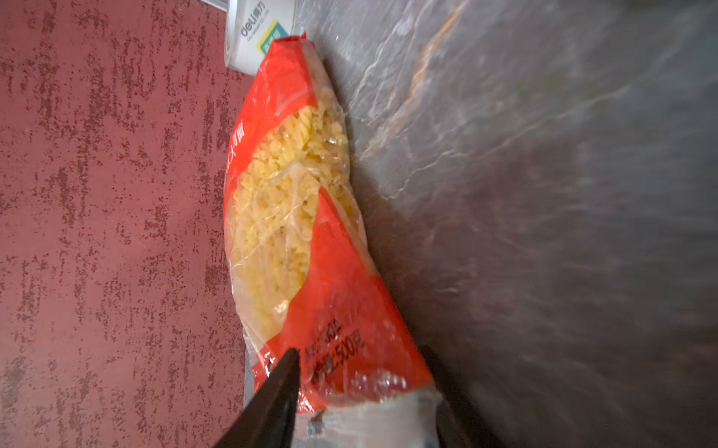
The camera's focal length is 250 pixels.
Pixel (x=345, y=102) is at a depth of 0.15 m.
Weighing the red fusilli bag at pixel (x=307, y=232) against pixel (x=365, y=352) for camera distance, the nearer is pixel (x=365, y=352).
Measured from the camera, pixel (x=522, y=373) is 0.07 m away.
